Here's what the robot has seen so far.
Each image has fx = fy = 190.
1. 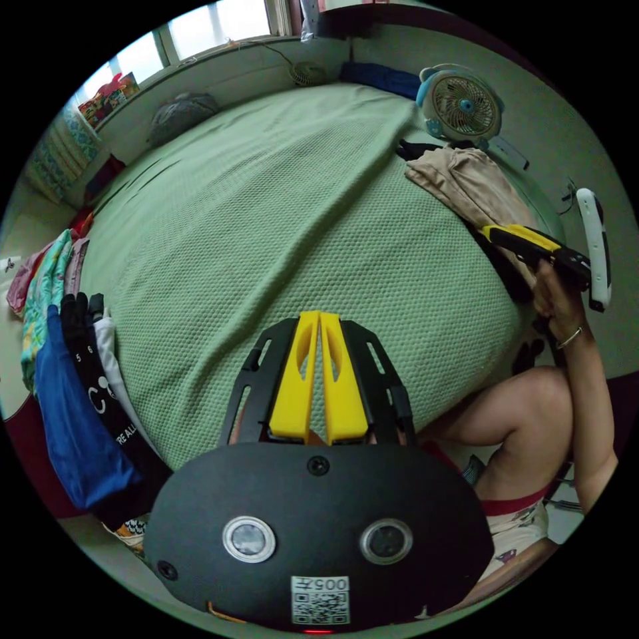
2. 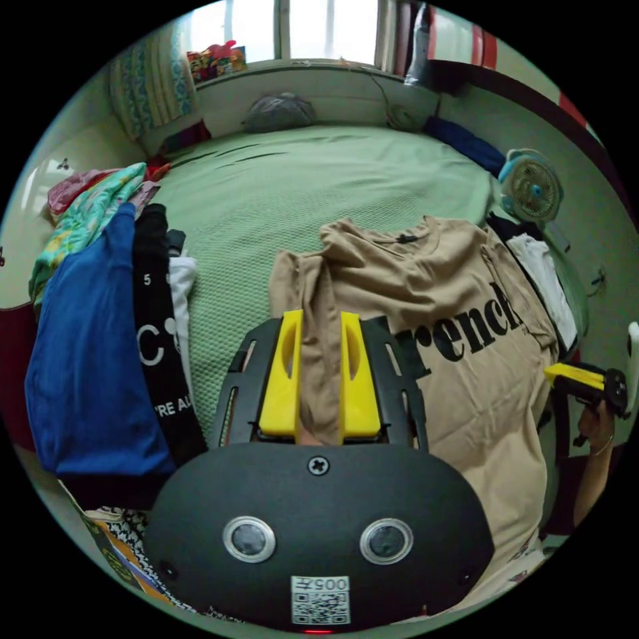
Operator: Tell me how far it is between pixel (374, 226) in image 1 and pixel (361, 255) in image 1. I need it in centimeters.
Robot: 5.4 centimetres
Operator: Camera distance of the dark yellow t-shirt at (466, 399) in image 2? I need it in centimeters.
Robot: 18.5 centimetres
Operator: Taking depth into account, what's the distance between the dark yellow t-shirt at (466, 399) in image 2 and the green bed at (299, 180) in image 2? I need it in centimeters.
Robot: 51.4 centimetres
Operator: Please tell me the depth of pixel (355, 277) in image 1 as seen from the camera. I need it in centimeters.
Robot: 22.6 centimetres
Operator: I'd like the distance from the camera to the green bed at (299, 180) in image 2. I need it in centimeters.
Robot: 35.5 centimetres
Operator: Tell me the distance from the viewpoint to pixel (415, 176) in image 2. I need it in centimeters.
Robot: 39.1 centimetres
